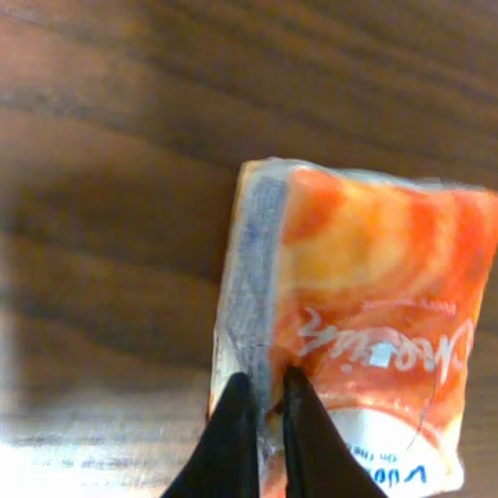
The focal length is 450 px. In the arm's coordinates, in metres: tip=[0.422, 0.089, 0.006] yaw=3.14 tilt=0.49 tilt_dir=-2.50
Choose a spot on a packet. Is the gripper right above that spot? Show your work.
Packet: at (361, 246)
Spot straight below the gripper: (232, 383)
Error right in the image ≈ 0.022 m
Error up in the image ≈ 0.035 m
Image right, in the arm's axes = (cos(yaw), sin(yaw)) = (cos(3.14), sin(3.14)) = (-1.000, 0.002)
Image up, in the arm's axes = (-sin(yaw), cos(yaw)) = (-0.002, -1.000)
Move = error right * image right + error up * image up = 0.022 * (-1.000, 0.002) + 0.035 * (-0.002, -1.000) = (-0.022, -0.035) m
Goal = tip + move = (0.422, 0.089) + (-0.022, -0.035) = (0.400, 0.054) m
Distance to move = sqrt((-0.022)^2 + (-0.035)^2) = 0.041 m
Lined up (within 0.02 m)? 0.041 >= 0.02, so no
